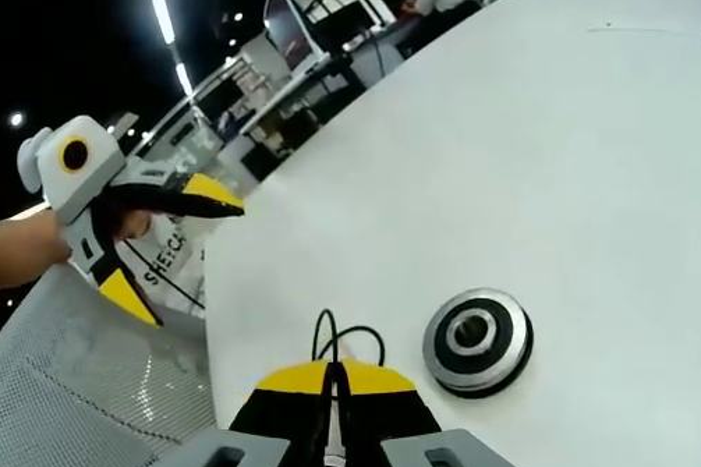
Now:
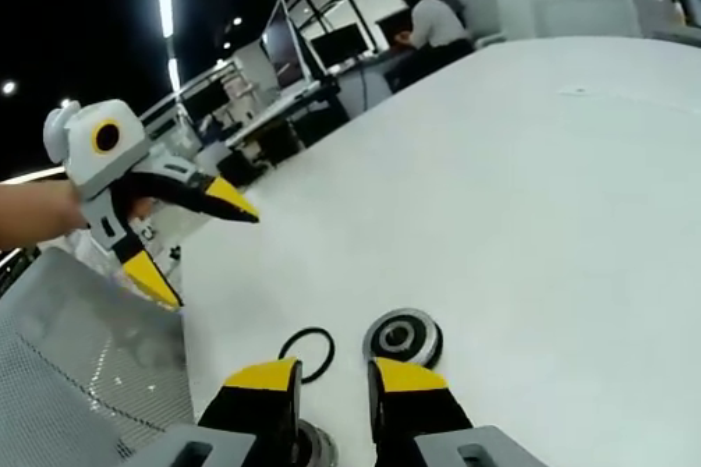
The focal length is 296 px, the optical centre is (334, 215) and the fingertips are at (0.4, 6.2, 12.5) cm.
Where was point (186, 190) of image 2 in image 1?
[164, 193]
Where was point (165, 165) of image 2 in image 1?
[142, 172]
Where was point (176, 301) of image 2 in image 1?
[153, 319]
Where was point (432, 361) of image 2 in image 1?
[521, 362]
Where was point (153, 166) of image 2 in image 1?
[131, 176]
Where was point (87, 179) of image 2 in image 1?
[63, 202]
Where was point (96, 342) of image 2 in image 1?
[111, 361]
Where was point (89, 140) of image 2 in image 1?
[57, 161]
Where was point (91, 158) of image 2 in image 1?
[62, 180]
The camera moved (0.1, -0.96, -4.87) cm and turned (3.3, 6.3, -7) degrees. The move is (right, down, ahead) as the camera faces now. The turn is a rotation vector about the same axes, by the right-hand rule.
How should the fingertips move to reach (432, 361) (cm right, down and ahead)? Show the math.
In image 1: (521, 362)
Lens distortion: too large to triangulate
Estimated depth ≈ 13.3 cm
Right of the camera ≈ 5.0 cm
Down from the camera ≈ 7.5 cm
From the fingertips = (right, down, depth) - fingertips = (5.0, 7.5, 13.3) - (0.4, 6.2, 12.5) = (4.6, 1.3, 0.8) cm
Between the fingers? maybe
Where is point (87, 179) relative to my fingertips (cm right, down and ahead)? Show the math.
In image 1: (63, 202)
Lens distortion: too large to triangulate
Estimated depth ≈ 17.0 cm
Right of the camera ≈ -19.4 cm
Down from the camera ≈ -2.9 cm
From the fingertips = (right, down, depth) - fingertips = (-19.4, -2.9, 17.0) - (0.4, 6.2, 12.5) = (-19.8, -9.1, 4.5) cm
Between the fingers? no
